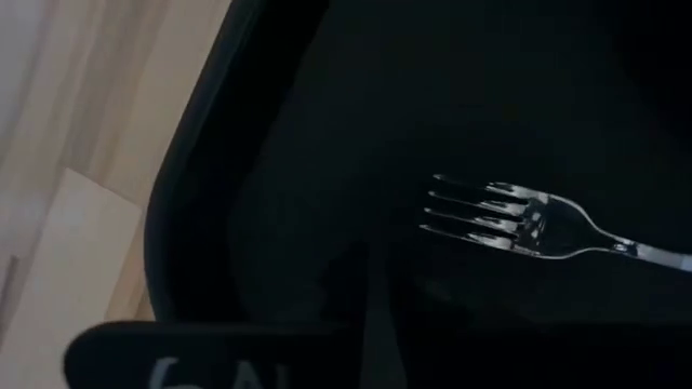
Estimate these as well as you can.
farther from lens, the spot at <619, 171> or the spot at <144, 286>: the spot at <144, 286>
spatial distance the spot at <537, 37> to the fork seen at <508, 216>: 0.062 metres
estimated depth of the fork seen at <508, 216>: 0.126 metres
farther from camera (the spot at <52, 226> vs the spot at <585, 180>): the spot at <52, 226>
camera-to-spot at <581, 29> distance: 0.115 metres
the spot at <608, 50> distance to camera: 0.114 metres
